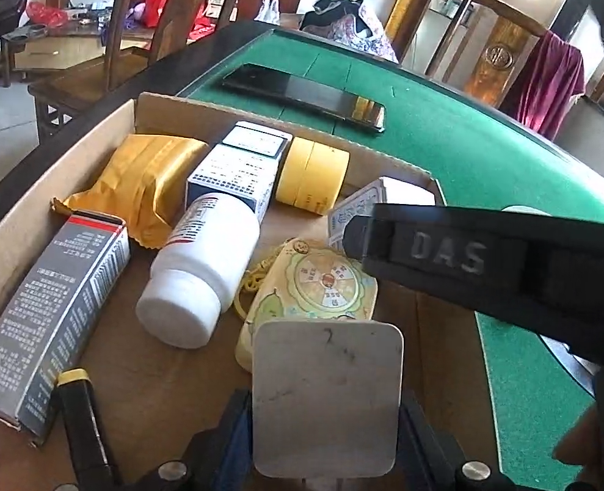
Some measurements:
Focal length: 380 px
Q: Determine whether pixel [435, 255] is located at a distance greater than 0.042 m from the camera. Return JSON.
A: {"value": true}
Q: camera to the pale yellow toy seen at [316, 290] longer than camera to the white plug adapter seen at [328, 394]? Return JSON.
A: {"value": true}
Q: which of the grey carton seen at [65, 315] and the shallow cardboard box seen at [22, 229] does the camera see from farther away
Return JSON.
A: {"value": "shallow cardboard box"}
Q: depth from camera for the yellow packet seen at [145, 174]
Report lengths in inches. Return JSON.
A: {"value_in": 6.5}
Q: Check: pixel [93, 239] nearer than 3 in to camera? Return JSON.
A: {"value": false}
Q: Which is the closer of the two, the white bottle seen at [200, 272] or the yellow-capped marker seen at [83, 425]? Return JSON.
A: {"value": "yellow-capped marker"}
